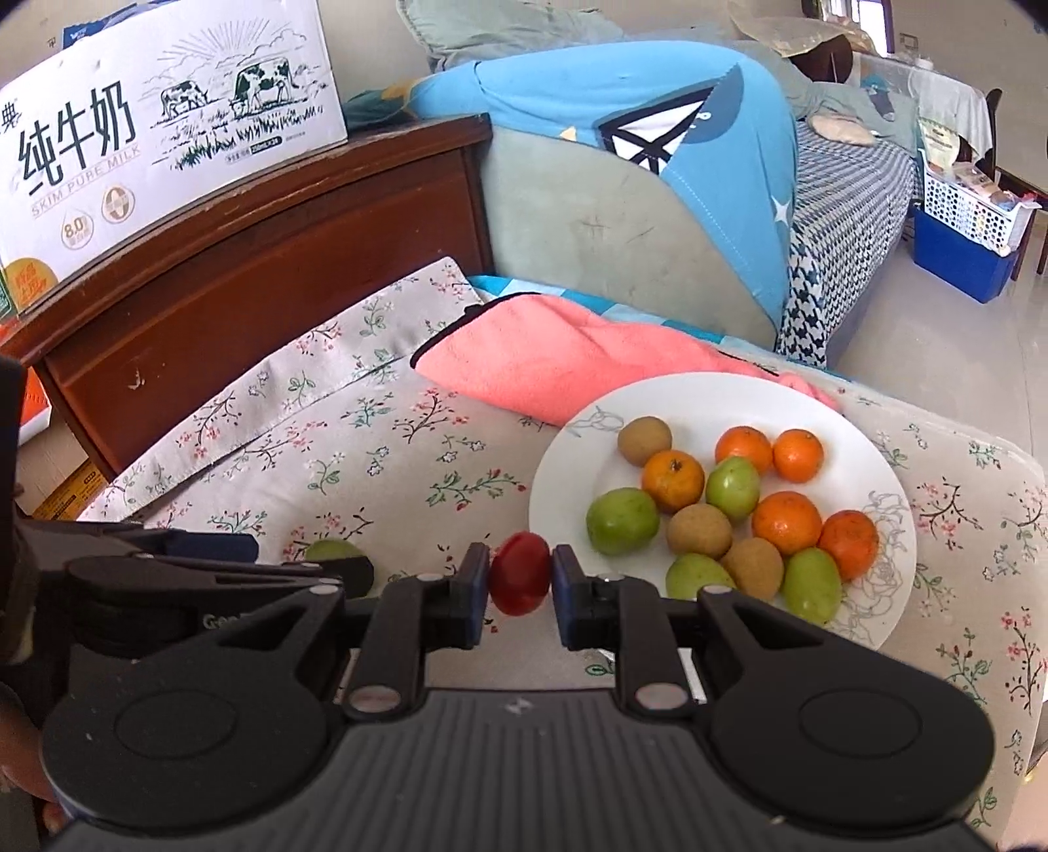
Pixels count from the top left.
Should a centred tool travel away from or towards the right side of the frame to grab the milk carton box @ x=187, y=99?
Answer: away from
Suppose a robot must pull the milk carton box @ x=187, y=99, not push it, so it ends up further off-centre in the image. Which side of the milk carton box @ x=187, y=99 should the gripper hold, right or left?
Answer: left
